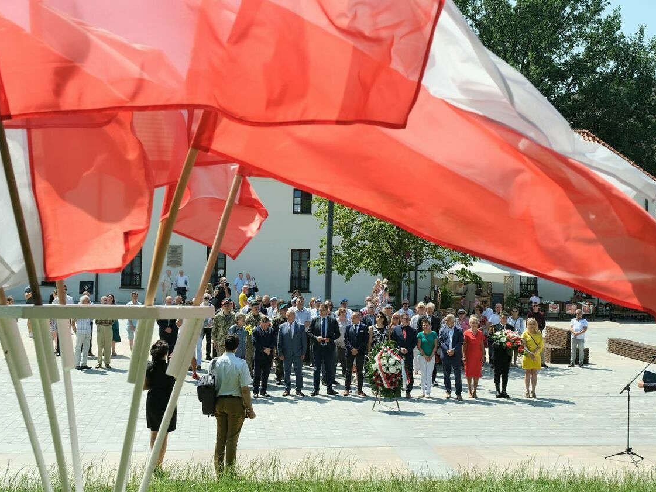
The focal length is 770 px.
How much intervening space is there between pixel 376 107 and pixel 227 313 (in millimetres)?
14685

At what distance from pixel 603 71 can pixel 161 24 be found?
2115 inches

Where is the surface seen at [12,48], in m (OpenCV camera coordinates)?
(-1.30, -0.81, 3.19)

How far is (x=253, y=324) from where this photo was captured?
17.4 m

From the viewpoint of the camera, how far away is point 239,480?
8.69 meters

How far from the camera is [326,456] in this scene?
1084 cm

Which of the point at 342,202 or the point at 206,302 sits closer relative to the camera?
the point at 342,202

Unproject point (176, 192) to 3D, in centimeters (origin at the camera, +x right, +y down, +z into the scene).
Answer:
(-73, -26, 369)

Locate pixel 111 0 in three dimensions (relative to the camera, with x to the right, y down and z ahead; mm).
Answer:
(-910, -1033, 3243)

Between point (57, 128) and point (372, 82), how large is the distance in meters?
1.86

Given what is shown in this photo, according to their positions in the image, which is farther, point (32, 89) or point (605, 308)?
point (605, 308)

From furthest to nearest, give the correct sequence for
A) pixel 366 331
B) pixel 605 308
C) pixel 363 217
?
pixel 605 308 → pixel 363 217 → pixel 366 331

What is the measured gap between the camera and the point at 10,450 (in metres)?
10.9

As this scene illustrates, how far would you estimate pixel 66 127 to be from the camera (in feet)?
12.9

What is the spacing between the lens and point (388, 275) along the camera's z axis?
2363cm

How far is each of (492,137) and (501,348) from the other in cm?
1364

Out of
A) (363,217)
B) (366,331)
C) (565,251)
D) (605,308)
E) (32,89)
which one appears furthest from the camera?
(605,308)

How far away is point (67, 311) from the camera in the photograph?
3.67 meters

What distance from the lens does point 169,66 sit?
3.04 m

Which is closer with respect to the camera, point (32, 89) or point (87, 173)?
point (32, 89)

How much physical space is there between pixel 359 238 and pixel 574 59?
3381 centimetres

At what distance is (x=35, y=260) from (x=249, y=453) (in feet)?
25.3

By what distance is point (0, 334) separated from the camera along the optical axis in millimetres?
3945
